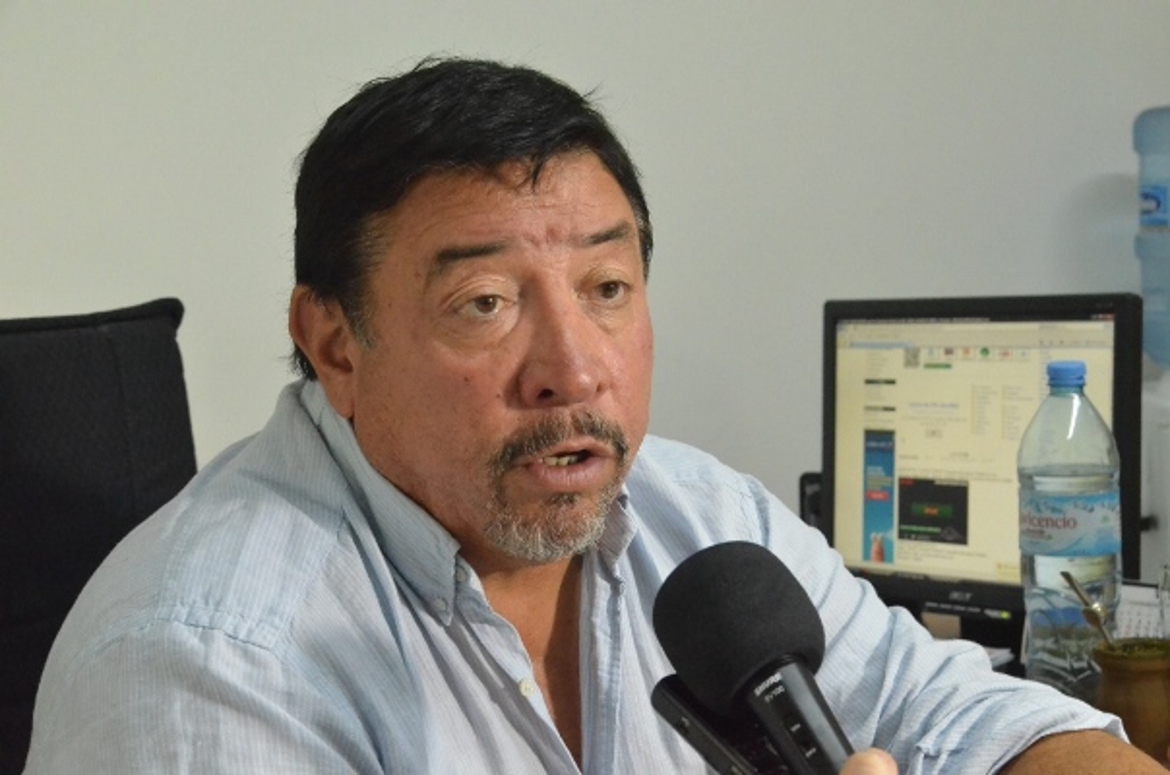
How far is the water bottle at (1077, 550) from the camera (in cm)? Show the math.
Edges: (1070, 359), (1070, 696)
Actual size ≈ 27.9 cm
Size in pixels = 696 − 359 = 337 px
Focal length ≈ 2040 px
Depth = focal length × actual size / size in pixels = 2040 × 27.9 / 337 = 168.9 cm
